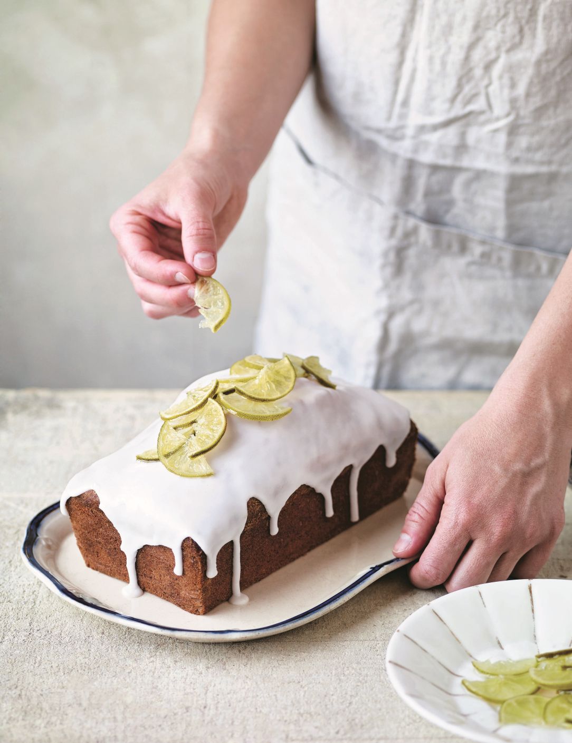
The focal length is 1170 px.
* **the loaf cake at <242, 494> width (real) (millimeters):** 130
* **physical length of the loaf cake at <242, 494> (millimeters):** 226
